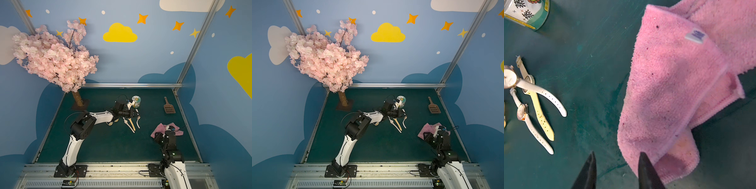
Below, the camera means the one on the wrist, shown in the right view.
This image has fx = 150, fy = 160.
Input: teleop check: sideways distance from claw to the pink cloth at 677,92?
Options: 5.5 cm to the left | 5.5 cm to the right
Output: 5.5 cm to the right
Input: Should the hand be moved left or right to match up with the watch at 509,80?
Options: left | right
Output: left
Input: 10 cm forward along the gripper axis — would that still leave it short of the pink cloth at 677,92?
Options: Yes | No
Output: No
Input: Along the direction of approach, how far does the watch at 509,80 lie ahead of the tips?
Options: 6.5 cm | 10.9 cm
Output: 10.9 cm
